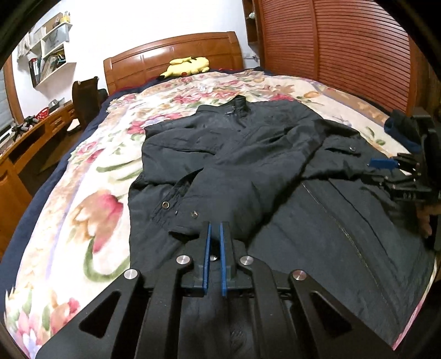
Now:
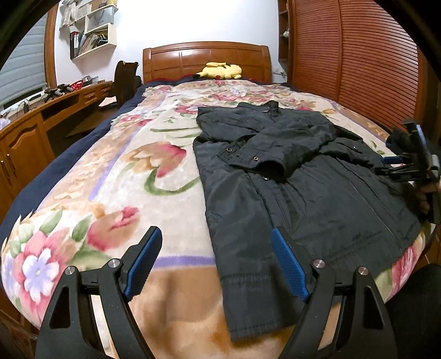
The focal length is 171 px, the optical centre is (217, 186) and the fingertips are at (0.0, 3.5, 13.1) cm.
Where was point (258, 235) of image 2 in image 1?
out of view
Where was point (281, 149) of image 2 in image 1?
[232, 197]
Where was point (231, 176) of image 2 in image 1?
[167, 254]
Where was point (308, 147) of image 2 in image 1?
[282, 176]
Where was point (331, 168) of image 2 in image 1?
[319, 208]
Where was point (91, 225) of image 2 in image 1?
[51, 316]
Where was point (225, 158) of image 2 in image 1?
[161, 221]
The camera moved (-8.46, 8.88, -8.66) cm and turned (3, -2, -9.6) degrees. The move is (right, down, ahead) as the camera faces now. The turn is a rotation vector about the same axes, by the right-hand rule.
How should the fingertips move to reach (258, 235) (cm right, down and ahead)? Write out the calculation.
In image 1: out of view, so can't triangulate
Depth: about 14.6 cm
Right of the camera: about 3.8 cm
Down from the camera: about 4.4 cm
From the fingertips = (right, down, depth) - fingertips = (3.8, 4.4, 14.6) - (0.0, 3.5, 13.1) = (3.8, 0.9, 1.5) cm
Is that point where the fingertips would close? maybe
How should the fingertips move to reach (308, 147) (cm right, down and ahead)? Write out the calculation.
In image 1: (282, 176)
Lens distortion: too large to triangulate
Depth: about 28.3 cm
Right of the camera: about 17.1 cm
Down from the camera: about -7.3 cm
From the fingertips = (right, down, depth) - fingertips = (17.1, -7.3, 28.3) - (0.0, 3.5, 13.1) = (17.1, -10.8, 15.2) cm
Is that point where the fingertips would close? no
